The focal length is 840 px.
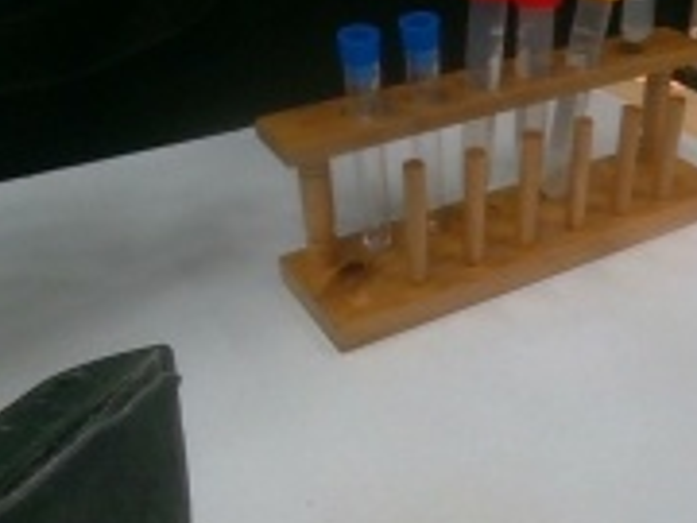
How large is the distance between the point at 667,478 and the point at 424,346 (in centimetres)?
12.3

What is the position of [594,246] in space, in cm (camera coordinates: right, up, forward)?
(12.4, 0.8, 41.2)

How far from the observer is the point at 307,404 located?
0.35m

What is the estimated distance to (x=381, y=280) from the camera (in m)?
0.39

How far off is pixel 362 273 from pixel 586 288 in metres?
0.11

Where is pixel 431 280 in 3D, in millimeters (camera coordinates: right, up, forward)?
(39, -9, 389)

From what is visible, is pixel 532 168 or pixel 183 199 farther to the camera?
pixel 183 199

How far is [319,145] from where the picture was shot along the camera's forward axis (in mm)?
358

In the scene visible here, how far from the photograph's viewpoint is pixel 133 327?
40.6 centimetres

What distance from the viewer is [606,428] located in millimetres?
317

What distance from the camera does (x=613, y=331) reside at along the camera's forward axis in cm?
36.8

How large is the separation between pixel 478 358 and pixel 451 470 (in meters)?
0.07

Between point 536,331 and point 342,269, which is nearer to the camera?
point 536,331

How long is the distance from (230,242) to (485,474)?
0.699 ft

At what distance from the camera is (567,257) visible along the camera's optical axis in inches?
16.02

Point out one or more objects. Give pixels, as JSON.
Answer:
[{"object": "rack", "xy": [501, 218]}]

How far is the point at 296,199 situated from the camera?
1.629 feet

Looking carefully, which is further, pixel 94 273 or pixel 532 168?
pixel 94 273
